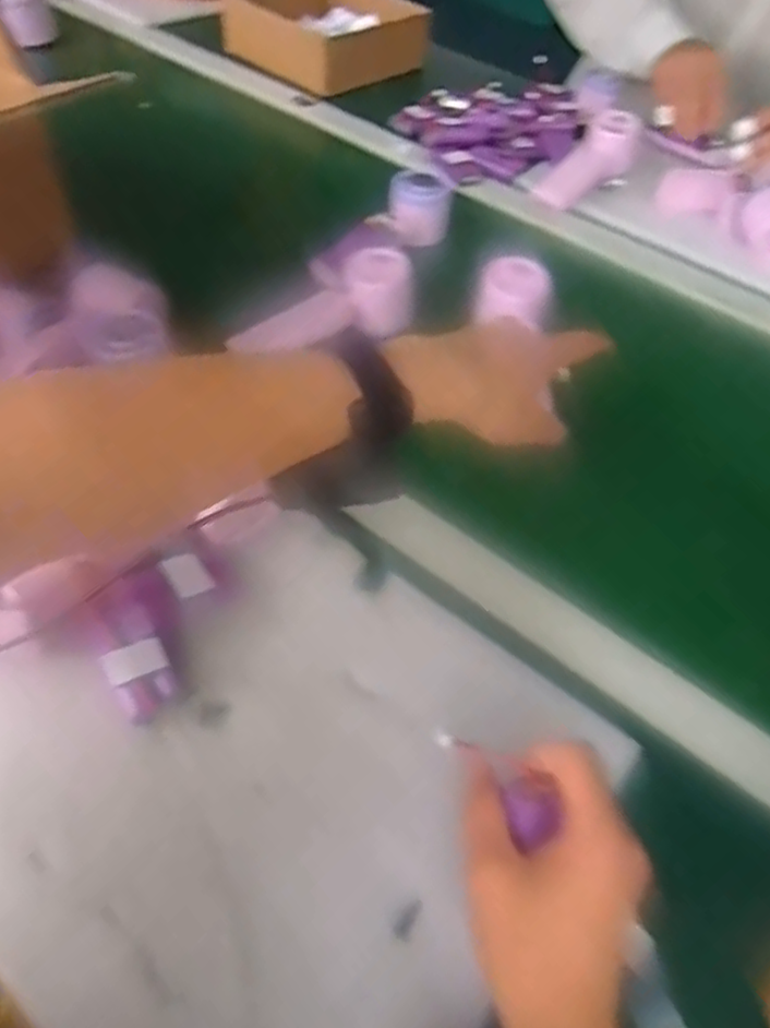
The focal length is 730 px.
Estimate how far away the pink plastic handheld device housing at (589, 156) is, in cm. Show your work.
Opposite edges: (635, 115), (554, 207)
Actual size ≈ 13.6 cm
Size in the image = sqrt((635 - 554)^2 + (207 - 115)^2) = 123 px
Distance = focal length * actual size / size in the image = 730 * 13.6 / 123 = 80.7 cm
